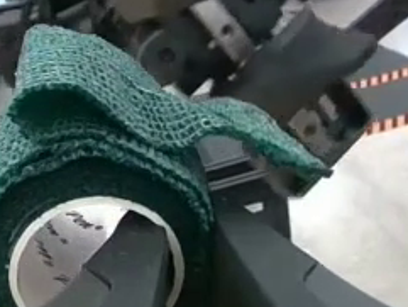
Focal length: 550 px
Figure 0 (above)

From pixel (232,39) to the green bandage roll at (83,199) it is 6 inches.
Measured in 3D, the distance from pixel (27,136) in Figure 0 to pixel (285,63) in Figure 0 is 6 inches.
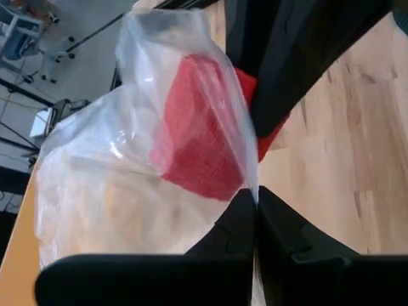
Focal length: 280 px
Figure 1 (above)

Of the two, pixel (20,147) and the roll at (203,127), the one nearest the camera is the roll at (203,127).
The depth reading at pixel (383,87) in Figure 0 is 120 inches.
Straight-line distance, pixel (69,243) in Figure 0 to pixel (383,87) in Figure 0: 123 inches.
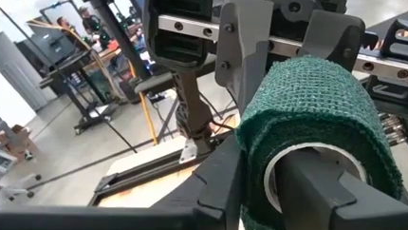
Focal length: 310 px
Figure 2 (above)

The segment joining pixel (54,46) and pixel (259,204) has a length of 166 inches.
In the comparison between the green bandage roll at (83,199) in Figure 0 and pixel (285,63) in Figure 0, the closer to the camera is the green bandage roll at (83,199) in Figure 0.
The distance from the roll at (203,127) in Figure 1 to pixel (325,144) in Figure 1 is 10 inches.
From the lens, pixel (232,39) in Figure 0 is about 9 inches away.
